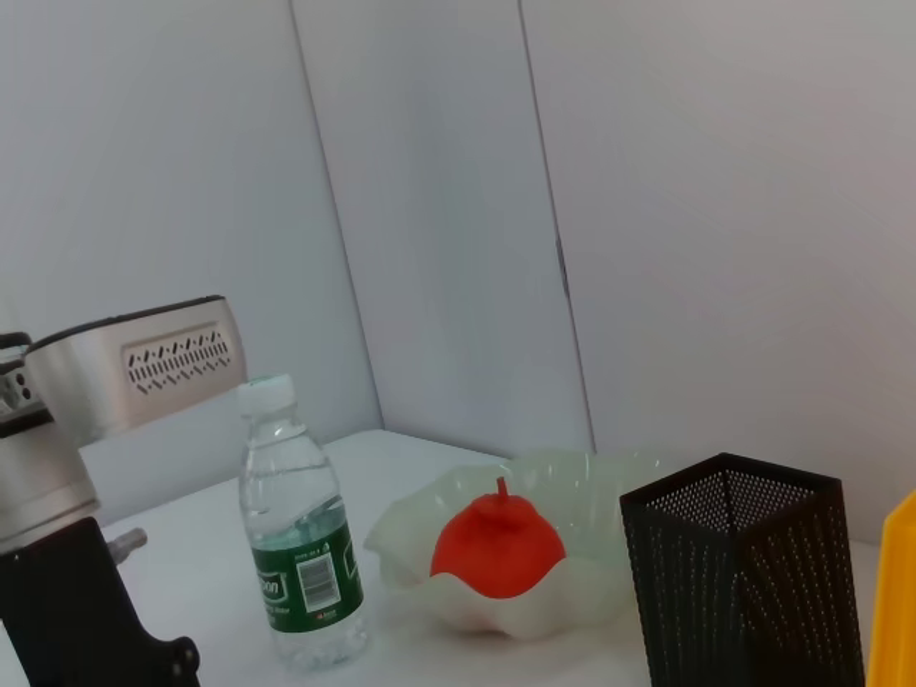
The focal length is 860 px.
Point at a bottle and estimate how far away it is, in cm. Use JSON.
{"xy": [301, 543], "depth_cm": 51.5}
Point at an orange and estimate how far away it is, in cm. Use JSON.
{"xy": [497, 546], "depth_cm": 53.3}
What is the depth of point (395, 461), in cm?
92.6
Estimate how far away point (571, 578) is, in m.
0.48
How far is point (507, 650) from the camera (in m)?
0.52
